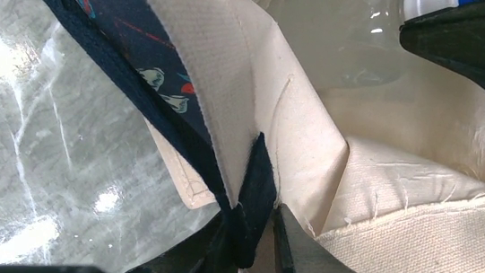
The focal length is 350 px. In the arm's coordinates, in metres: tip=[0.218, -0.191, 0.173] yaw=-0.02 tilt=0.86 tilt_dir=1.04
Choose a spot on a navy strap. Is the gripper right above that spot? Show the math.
Navy strap: at (246, 221)
Going straight down, the gripper lands at: (168, 160)
Error right in the image ≈ -0.023 m (measured in the arm's xy plane; from this camera angle, the point appears right of the landing spot)
Error up in the image ≈ 0.010 m (measured in the arm's xy plane; from this camera angle, the point appears below the landing spot)
Image right, in the arm's axes = (cos(yaw), sin(yaw)) = (cos(-0.02), sin(-0.02)) = (1.000, -0.020)
Image up, in the arm's axes = (-sin(yaw), cos(yaw)) = (0.020, 1.000)
Move = error right · image right + error up · image up = -0.023 · (1.000, -0.020) + 0.010 · (0.020, 1.000) = (-0.023, 0.010) m
Target = tip + move = (0.218, -0.191) + (-0.023, 0.010) = (0.195, -0.181) m
Length of the move = √((-0.023)² + 0.010²) = 0.025 m
Lined up (within 0.02 m)? 0.025 ≥ 0.02, so no
